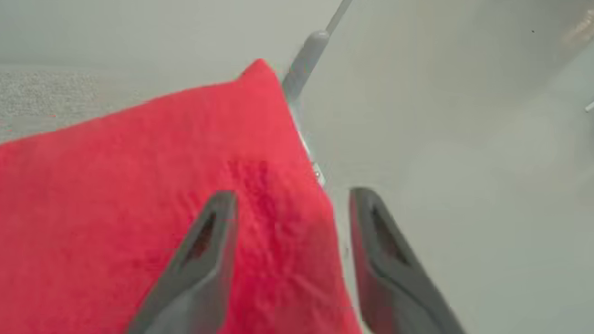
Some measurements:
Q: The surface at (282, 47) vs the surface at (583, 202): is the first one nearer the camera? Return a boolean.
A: True
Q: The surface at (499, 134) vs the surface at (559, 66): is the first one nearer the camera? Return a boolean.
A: True
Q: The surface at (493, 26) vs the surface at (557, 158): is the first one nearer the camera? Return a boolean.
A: False
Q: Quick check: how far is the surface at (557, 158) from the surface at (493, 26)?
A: 0.78 m.
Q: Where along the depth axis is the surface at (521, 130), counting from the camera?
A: 1.64 m.
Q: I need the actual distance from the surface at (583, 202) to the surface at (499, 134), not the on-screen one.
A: 0.35 m.
